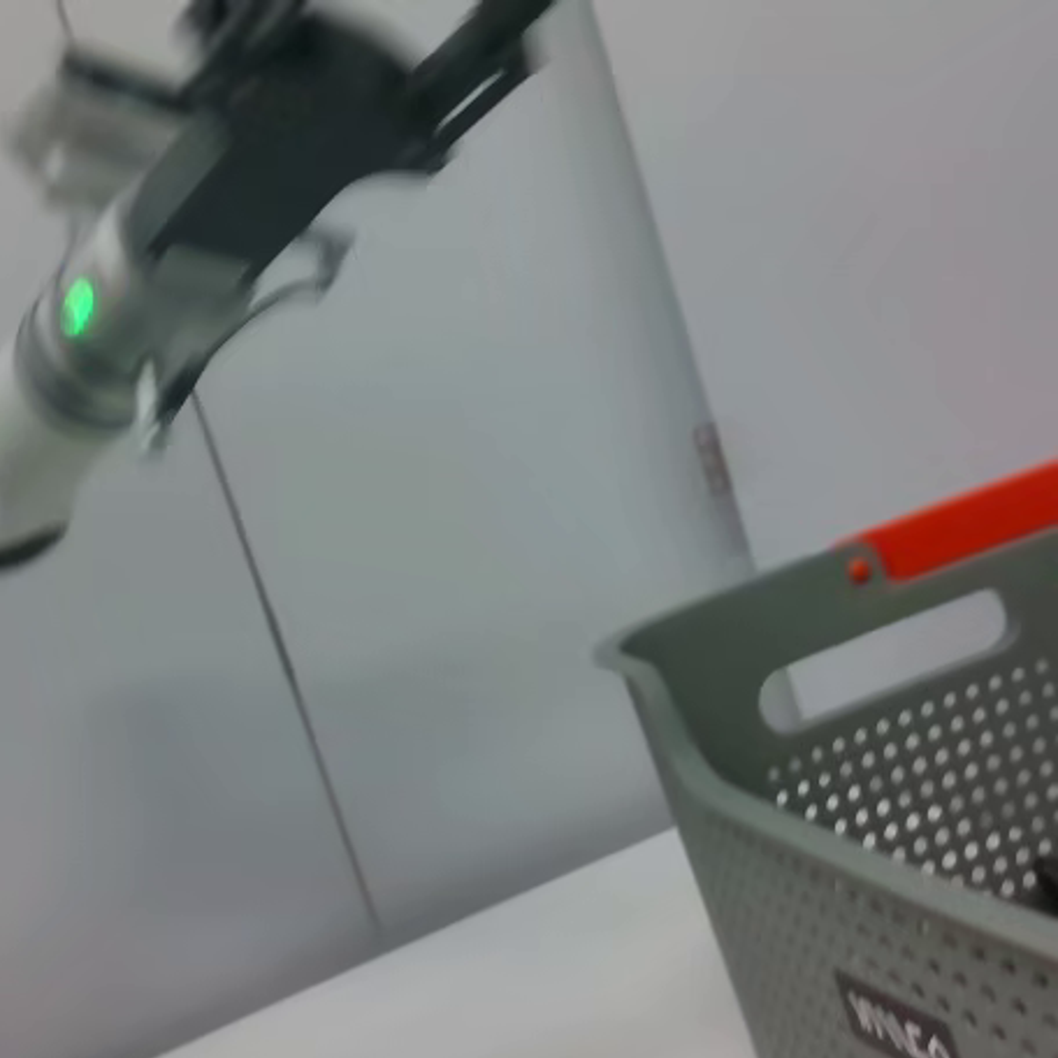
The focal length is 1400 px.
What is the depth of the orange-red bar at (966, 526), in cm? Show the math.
True size ≈ 2.5 cm
Edge pixels: (955, 497), (977, 554)
Size in pixels = √((977 − 955)² + (554 − 497)²) = 61 px
Depth = focal length × true size ÷ size in pixels = 1400 × 2.5 ÷ 61 = 57.4 cm
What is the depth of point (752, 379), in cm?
84.0
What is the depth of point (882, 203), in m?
0.774
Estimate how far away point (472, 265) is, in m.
0.839
